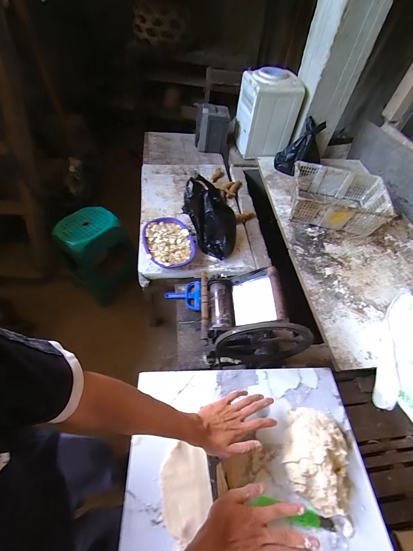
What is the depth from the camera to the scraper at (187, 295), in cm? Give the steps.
Edges: (164, 296), (200, 296)
Real size across the view ~ 15.0 cm
Size in pixels = 200 - 164 = 36 px
Focal length ~ 240 px
Distance = focal length * real size / size in pixels = 240 * 15.0 / 36 = 100.0 cm
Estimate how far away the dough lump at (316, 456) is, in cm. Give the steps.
Edges: (318, 411), (320, 515)
Real size across the view ~ 21.5 cm
Size in pixels = sqrt((320 - 318)**2 + (515 - 411)**2) = 104 px
Distance = focal length * real size / size in pixels = 240 * 21.5 / 104 = 49.6 cm
